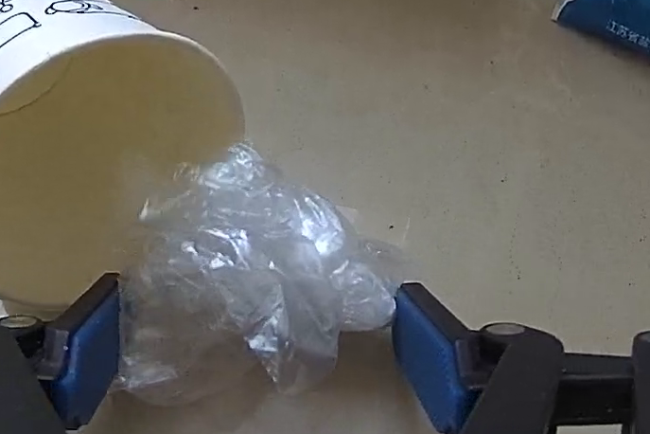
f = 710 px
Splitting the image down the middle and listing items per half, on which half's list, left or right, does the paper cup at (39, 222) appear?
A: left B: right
A

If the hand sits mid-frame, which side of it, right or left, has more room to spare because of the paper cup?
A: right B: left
A

